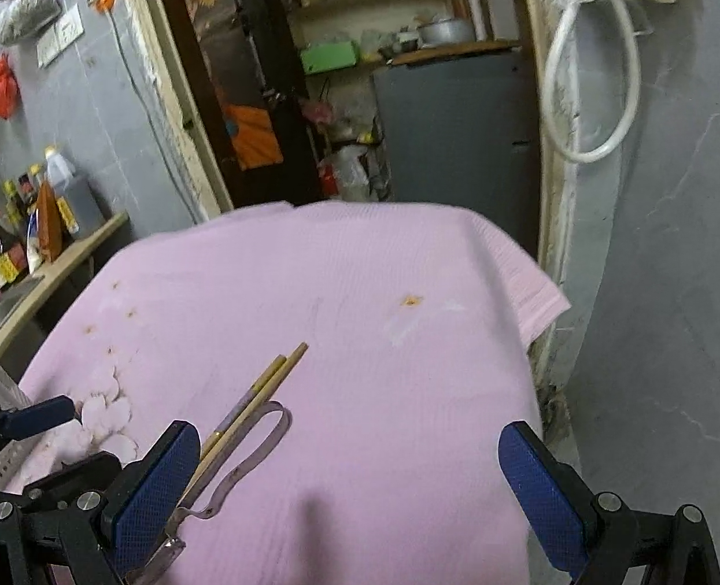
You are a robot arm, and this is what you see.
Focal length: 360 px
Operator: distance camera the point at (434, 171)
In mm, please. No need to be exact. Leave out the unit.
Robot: 957
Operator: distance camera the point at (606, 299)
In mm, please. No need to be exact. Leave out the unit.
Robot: 646
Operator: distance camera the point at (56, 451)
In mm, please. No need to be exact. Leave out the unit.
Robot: 188
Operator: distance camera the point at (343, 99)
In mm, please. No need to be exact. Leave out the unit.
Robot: 1720
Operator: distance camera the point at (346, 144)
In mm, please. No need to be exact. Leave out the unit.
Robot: 1698
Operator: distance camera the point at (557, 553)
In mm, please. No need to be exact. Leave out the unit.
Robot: 59
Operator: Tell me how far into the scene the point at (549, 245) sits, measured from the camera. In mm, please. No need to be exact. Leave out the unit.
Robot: 685
